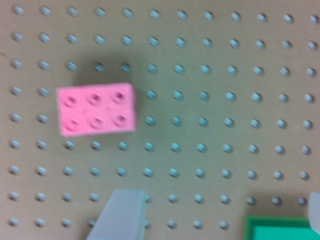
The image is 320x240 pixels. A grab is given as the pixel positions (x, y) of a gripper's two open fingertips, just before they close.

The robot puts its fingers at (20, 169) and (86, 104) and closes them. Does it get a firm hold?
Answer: No

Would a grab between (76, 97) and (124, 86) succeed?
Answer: No

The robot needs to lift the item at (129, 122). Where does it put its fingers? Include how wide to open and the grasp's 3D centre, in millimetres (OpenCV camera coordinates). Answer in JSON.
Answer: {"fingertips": [[99, 75], [106, 142]], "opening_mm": 61, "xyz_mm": [-53, -9, 282]}

